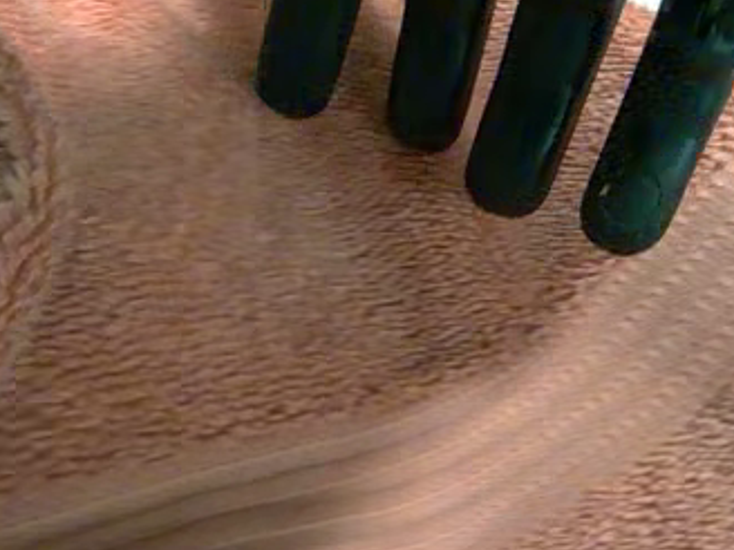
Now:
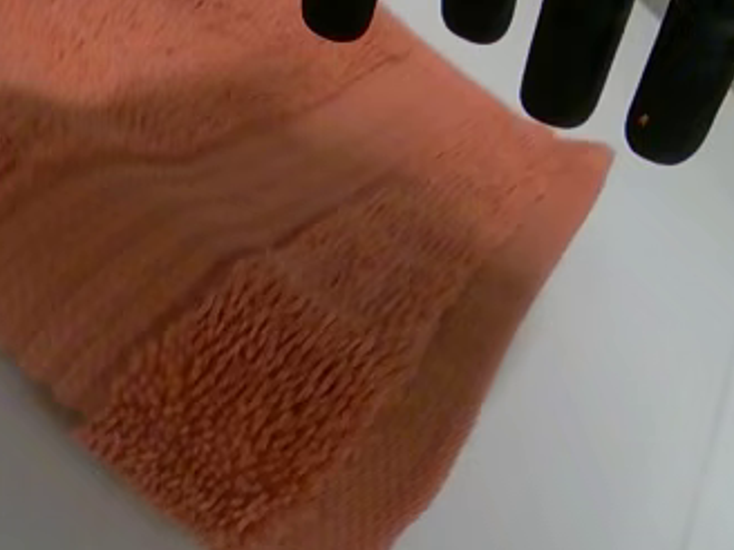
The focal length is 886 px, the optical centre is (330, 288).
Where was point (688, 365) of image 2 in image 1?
out of view
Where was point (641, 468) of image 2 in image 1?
out of view
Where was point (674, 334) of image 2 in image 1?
out of view
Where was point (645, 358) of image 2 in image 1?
out of view
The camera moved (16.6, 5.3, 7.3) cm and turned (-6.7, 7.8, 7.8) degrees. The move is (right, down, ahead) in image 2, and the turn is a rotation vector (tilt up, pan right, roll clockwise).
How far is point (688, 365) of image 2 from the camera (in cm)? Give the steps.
Same point in image 1: out of view, so can't triangulate
Depth by eye ~ 26.4 cm
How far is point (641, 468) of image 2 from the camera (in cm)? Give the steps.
Same point in image 1: out of view, so can't triangulate
Depth by eye ~ 21.7 cm
